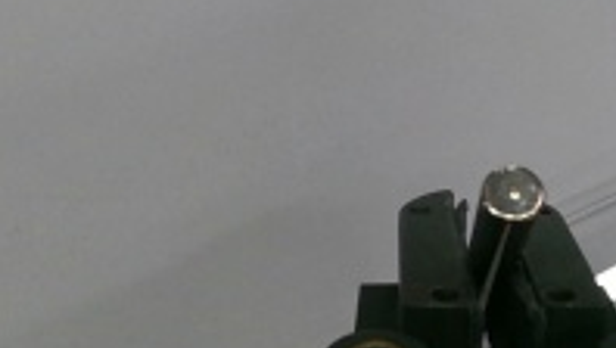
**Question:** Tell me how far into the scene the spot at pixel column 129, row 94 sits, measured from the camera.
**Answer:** 0.164 m

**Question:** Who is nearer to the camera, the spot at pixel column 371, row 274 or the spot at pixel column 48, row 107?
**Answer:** the spot at pixel column 371, row 274

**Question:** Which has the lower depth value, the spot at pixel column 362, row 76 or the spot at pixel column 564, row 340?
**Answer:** the spot at pixel column 564, row 340

